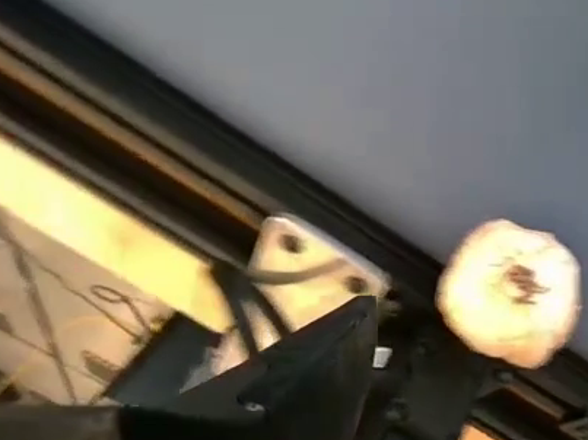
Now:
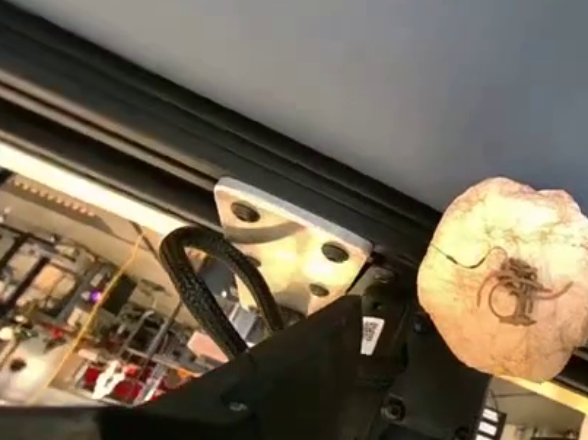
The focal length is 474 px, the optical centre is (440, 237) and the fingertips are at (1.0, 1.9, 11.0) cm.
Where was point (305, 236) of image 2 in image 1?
[337, 267]
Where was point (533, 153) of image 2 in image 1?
[528, 198]
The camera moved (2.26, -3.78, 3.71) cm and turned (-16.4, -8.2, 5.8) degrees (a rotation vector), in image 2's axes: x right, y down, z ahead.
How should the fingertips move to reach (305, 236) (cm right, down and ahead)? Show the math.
In image 1: (337, 267)
Lens distortion: small
Without the rotation = (337, 267) rotated by (16.4, 8.2, -5.8) degrees = (402, 137)
Disparity in y = 137 - 236 = -99 px
Pixels from centre = 137 - 237 = -100 px
Depth = (focal length · move down - pixels from centre · move ahead) / disparity = (474 · (-3.78) - (-100) · 3.71) / (-99) = (-1791.72 - (-371)) / (-99) = -1420.72 / (-99) = 14.4 cm
Right of the camera = (x - centre x) · depth / focal length = (305 - 440) · 14.4 / 474 = -4.1 cm
Down from the camera = (y - centre y) · depth / focal length = (236 - 237) · 14.4 / 474 = 0.0 cm
From the fingertips = (right, down, depth) - fingertips = (-4.1, 0.0, 14.4) - (1.0, 1.9, 11.0) = (-5.1, -1.9, 3.4) cm
Would closing now pinch that exact spot? no
